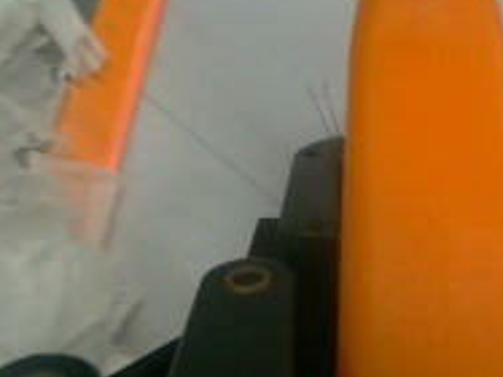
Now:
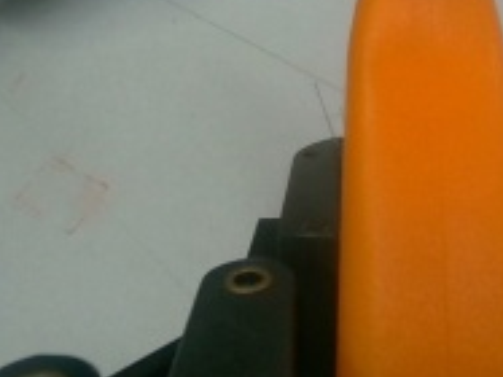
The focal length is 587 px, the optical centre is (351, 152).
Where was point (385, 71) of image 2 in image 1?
moved
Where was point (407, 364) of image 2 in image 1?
moved
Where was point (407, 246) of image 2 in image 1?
moved
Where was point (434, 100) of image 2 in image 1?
moved
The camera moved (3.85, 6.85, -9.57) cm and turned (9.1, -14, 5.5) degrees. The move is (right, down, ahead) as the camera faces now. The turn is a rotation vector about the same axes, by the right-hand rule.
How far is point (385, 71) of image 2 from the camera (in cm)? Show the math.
Match in image 1: it moved, so can't triangulate
Depth by eye ≈ 8.3 cm
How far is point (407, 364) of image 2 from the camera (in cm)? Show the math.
Match in image 1: it moved, so can't triangulate
Depth by eye ≈ 6.5 cm
